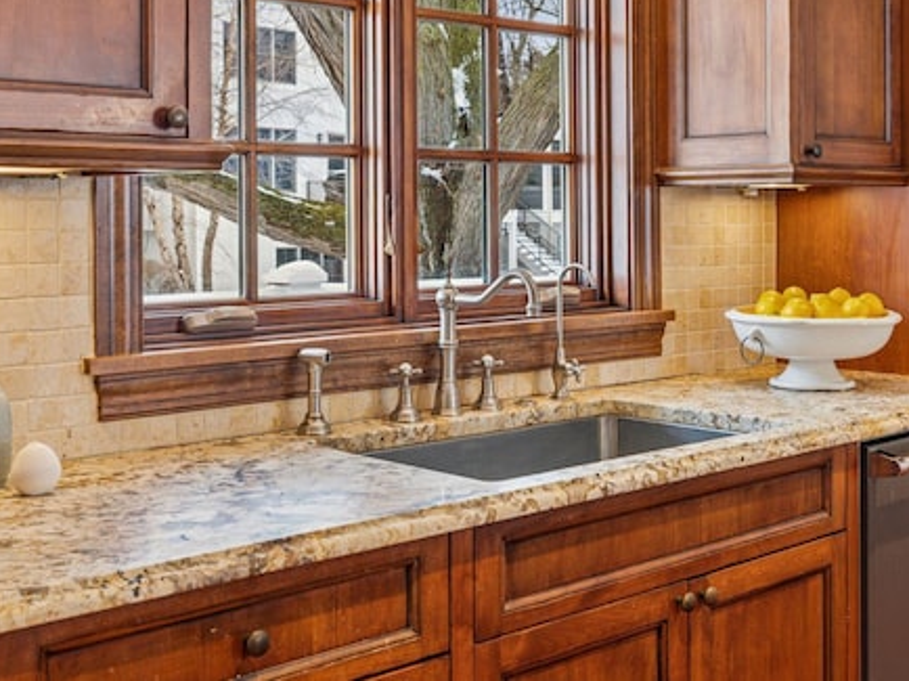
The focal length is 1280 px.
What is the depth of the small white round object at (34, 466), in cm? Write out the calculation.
Edges: (8, 474), (62, 474)
Actual size: about 7.9 cm
Size in pixels = 62 - 8 = 54 px
Distance = focal length * actual size / size in pixels = 1280 * 7.9 / 54 = 187.3 cm
